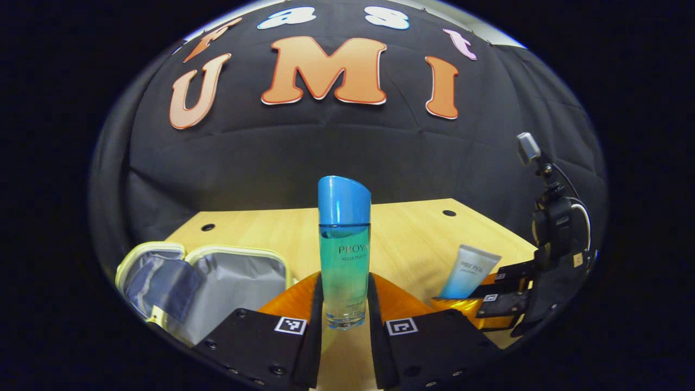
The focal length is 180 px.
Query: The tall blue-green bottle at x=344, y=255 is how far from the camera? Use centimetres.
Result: 10.8 centimeters
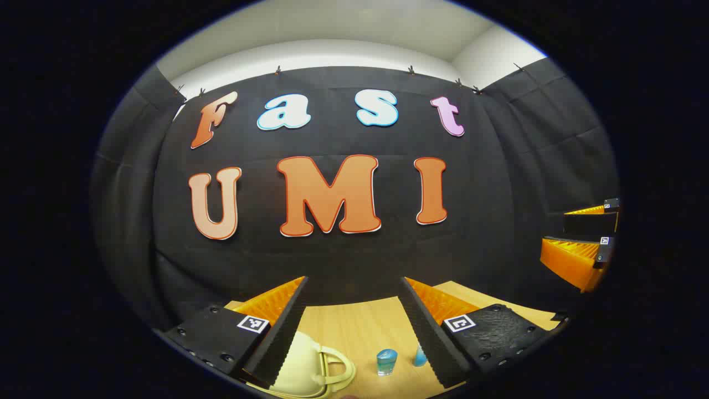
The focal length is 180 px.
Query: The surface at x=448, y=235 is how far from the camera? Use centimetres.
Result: 77.6 centimeters
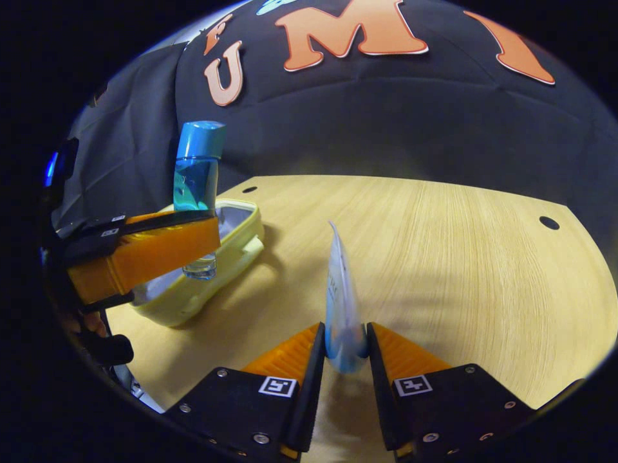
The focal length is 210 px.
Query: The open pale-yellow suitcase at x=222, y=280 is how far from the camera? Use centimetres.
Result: 27.1 centimeters
